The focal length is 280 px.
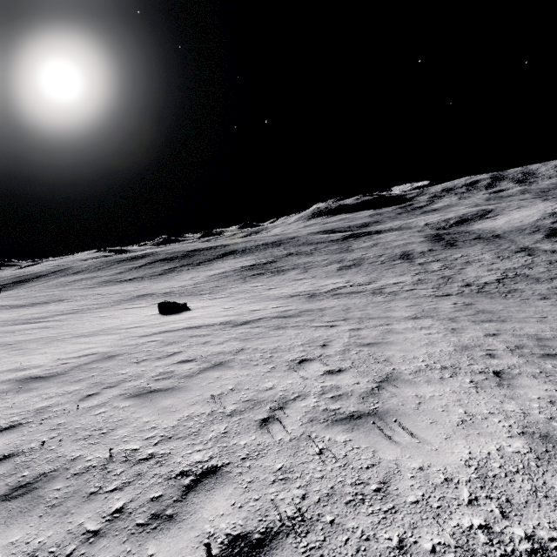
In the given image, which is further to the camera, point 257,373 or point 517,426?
point 257,373

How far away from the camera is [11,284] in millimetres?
79688

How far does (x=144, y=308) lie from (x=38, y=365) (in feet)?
44.1

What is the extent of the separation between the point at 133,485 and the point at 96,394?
138 inches

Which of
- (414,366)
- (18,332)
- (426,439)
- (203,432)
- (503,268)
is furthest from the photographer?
(503,268)

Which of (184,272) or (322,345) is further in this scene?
(184,272)

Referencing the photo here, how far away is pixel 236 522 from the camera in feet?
8.77

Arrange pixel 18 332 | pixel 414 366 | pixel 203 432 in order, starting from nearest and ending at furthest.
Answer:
1. pixel 203 432
2. pixel 414 366
3. pixel 18 332

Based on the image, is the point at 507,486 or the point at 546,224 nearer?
the point at 507,486

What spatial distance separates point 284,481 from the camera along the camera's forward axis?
3.13m

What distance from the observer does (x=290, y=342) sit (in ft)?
29.3

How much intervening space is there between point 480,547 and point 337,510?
117cm

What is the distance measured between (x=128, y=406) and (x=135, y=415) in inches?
20.2

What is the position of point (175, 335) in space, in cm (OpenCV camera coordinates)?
(-416, 230, 1124)

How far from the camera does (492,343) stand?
7785 millimetres

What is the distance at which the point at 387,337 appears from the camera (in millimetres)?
8898

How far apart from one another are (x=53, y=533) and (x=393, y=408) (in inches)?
177

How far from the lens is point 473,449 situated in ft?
11.3

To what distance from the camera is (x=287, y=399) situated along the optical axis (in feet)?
16.9

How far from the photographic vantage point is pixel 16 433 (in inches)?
182

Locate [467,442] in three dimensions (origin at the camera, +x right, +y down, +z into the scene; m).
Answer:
(2.43, 2.10, 3.57)

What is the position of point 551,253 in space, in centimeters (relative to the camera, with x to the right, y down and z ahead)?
(2593, -236, 2647)

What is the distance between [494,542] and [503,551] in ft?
0.24
